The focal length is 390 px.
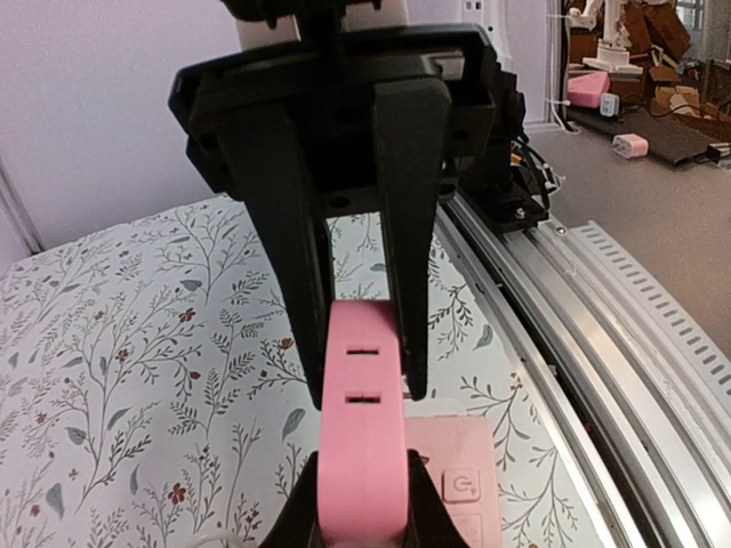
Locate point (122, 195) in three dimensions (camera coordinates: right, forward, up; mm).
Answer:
(-419, 588, 127)

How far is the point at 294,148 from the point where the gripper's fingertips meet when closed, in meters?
0.084

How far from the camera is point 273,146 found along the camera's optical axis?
9.3 centimetres

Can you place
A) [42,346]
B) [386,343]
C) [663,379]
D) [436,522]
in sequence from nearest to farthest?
[436,522]
[386,343]
[663,379]
[42,346]

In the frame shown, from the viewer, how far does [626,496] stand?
0.171m

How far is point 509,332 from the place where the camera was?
293 mm

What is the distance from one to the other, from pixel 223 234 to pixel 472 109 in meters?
0.399

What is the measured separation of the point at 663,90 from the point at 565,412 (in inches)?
93.07

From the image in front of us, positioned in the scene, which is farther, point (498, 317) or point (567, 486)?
point (498, 317)

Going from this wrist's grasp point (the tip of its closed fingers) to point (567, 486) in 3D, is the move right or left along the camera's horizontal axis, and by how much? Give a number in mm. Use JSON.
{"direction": "right", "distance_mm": 117}

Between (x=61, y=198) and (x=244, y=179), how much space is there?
709 millimetres

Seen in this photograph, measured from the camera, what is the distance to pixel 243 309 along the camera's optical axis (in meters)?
0.341

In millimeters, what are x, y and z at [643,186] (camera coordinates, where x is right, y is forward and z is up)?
(372, 416, 108)

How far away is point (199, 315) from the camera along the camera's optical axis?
13.54 inches

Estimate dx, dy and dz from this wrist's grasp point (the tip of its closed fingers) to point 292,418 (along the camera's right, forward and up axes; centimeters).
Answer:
(-4.7, 15.4, -4.8)

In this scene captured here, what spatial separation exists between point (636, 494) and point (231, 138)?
0.900ft

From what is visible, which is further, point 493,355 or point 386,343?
point 493,355

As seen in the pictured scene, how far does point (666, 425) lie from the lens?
18.7 centimetres

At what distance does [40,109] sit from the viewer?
46.3 cm

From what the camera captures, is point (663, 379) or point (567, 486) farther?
point (663, 379)

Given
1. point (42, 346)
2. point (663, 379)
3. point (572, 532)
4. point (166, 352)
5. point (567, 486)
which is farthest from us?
point (42, 346)

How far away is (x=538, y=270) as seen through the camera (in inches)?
12.89

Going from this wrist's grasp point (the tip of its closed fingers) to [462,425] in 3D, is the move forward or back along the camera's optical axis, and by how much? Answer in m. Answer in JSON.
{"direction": "forward", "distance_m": 0.041}

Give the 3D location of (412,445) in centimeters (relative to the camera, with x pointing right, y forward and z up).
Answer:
(1.8, 12.9, -6.4)

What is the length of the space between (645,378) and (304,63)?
0.936 ft

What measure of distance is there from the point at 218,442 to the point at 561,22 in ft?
2.436

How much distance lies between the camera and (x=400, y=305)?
9.2 cm
